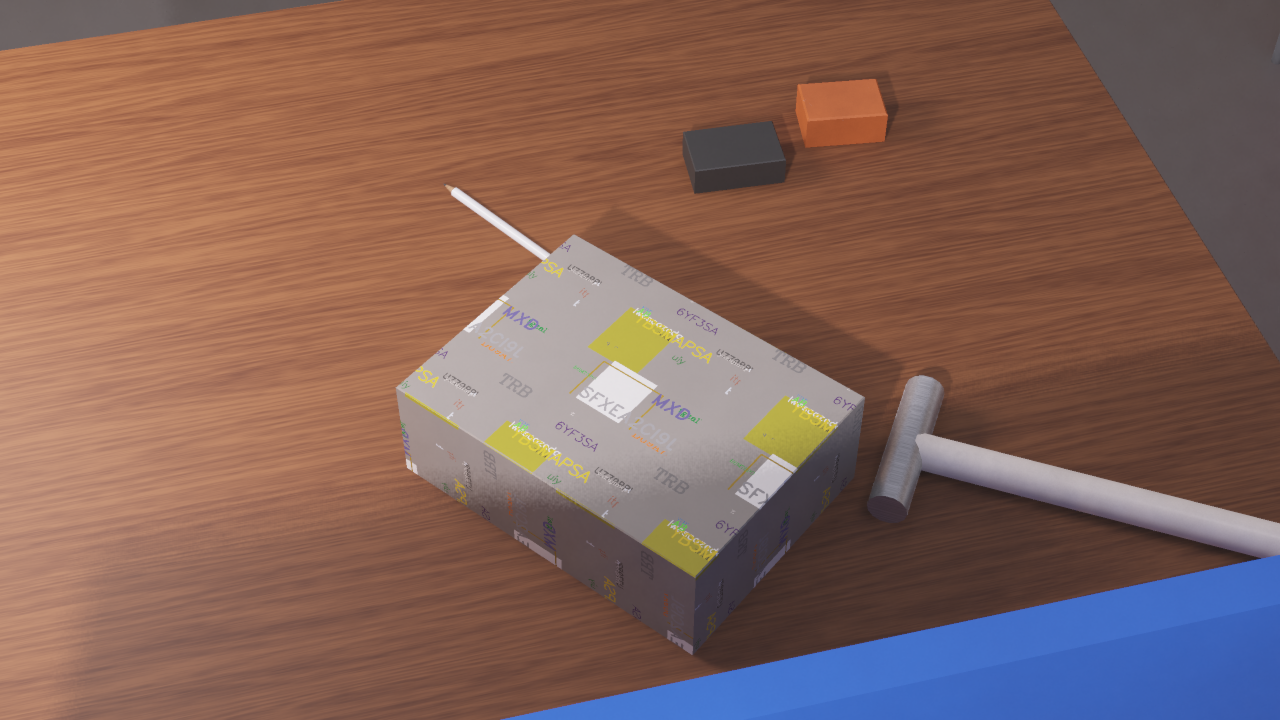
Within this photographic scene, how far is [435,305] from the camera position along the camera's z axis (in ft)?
4.523

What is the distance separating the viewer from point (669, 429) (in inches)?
46.93

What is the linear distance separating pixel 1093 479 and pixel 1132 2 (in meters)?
2.007

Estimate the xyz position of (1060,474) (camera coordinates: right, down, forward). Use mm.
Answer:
(275, 75, 1242)

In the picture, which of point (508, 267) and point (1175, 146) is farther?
point (1175, 146)

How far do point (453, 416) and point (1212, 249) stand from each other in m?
1.767

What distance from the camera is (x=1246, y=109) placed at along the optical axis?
113.90 inches

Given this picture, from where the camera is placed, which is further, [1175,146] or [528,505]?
[1175,146]

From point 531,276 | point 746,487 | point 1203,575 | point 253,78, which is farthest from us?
point 253,78

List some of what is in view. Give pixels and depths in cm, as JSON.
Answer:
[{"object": "hammer", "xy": [1043, 483], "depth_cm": 124.1}, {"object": "box", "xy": [631, 438], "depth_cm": 118.7}]

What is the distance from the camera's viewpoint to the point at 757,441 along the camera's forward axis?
3.890 ft

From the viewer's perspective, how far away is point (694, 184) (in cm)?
145.1

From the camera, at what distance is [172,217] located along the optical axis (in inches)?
56.69

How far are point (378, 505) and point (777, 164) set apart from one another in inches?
16.47

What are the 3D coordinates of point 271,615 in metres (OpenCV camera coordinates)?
(-0.232, 0.161, 1.198)

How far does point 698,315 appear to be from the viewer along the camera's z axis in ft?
4.127

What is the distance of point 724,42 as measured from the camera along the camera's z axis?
1.582 metres

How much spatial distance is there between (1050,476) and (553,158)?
0.476 m
